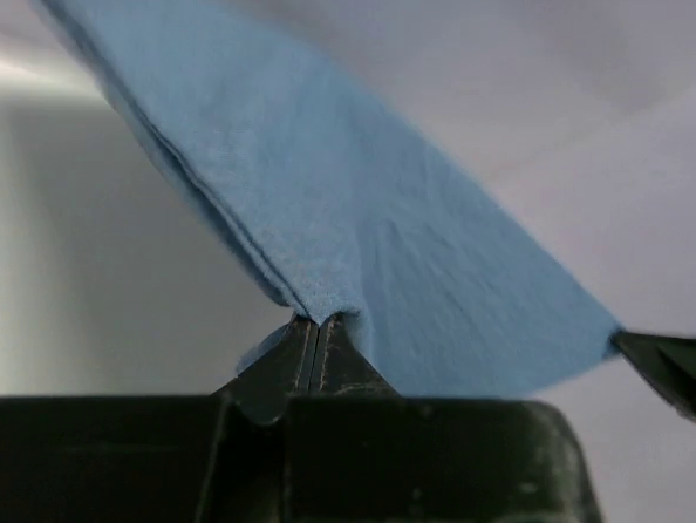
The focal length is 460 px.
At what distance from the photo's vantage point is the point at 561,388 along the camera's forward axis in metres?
0.77

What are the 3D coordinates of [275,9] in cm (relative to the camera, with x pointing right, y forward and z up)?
(-6.8, 43.5, 23.8)

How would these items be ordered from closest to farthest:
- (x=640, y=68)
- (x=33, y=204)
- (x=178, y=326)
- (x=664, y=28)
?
(x=33, y=204), (x=178, y=326), (x=664, y=28), (x=640, y=68)

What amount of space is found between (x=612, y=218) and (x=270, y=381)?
789 mm

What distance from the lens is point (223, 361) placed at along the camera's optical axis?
462 millimetres

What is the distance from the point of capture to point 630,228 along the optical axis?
0.72 meters

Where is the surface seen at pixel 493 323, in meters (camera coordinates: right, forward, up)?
(0.120, 0.380, -0.051)

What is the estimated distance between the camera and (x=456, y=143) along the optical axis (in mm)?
751

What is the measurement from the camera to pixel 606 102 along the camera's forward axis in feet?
2.30

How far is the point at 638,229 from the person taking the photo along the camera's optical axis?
2.334 feet

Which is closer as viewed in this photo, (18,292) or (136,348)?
(18,292)

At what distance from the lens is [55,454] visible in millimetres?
31

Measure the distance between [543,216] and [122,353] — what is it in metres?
0.70

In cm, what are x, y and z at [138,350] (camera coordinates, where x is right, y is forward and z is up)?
(-18.8, 40.6, -7.9)

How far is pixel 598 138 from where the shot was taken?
76.1cm

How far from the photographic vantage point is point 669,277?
67.8 cm

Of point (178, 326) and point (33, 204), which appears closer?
point (33, 204)

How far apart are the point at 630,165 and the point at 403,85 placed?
40.7 cm

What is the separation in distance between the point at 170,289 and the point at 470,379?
0.29 meters

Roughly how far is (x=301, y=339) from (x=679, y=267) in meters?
0.75

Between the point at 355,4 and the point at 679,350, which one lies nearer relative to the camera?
the point at 679,350

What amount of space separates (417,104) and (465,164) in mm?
243

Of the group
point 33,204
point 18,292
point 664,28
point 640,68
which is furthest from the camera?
point 640,68
